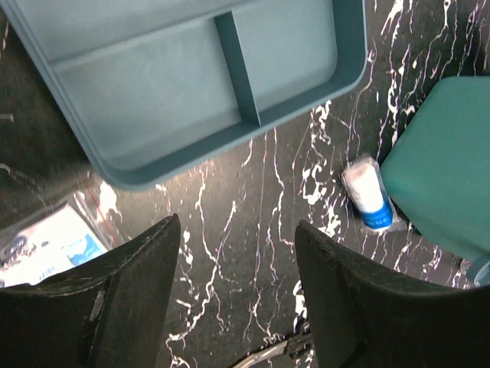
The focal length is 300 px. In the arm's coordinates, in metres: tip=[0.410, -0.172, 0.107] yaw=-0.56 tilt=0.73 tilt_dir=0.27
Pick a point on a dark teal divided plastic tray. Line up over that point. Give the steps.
Dark teal divided plastic tray: pixel (158, 83)
Where the gripper would land: (176, 175)
Error right in the image ≈ -0.008 m
Error up in the image ≈ 0.063 m
Image right, in the arm's axes = (cos(yaw), sin(yaw)) = (cos(-0.56), sin(-0.56)) = (0.847, -0.531)
Image up, in the arm's axes = (-sin(yaw), cos(yaw)) = (0.531, 0.847)
Move = error right * image right + error up * image up = -0.008 * (0.847, -0.531) + 0.063 * (0.531, 0.847) = (0.027, 0.058) m
Goal = tip + move = (0.410, -0.172) + (0.027, 0.058) = (0.437, -0.114) m
Distance to move = sqrt(0.027^2 + 0.058^2) = 0.064 m
Already lined up (within 0.02 m)? 0.064 >= 0.02, so no
